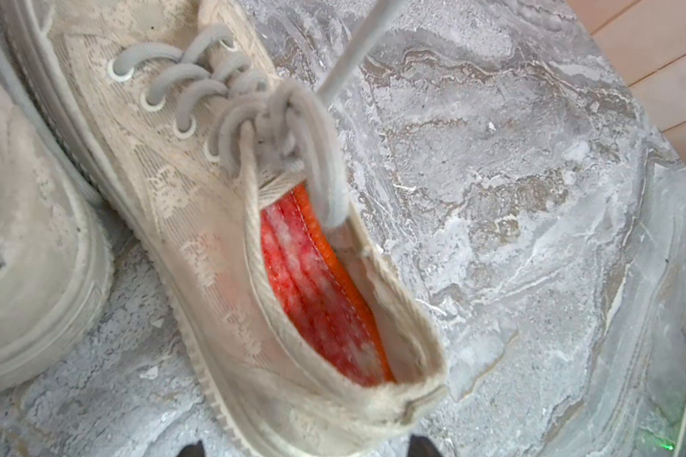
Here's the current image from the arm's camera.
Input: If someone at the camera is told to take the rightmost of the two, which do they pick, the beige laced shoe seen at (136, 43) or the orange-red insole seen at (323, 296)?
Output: the orange-red insole
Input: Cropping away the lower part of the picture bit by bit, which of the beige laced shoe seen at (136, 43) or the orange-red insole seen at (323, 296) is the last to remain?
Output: the beige laced shoe
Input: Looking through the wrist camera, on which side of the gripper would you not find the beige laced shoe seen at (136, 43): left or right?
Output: right
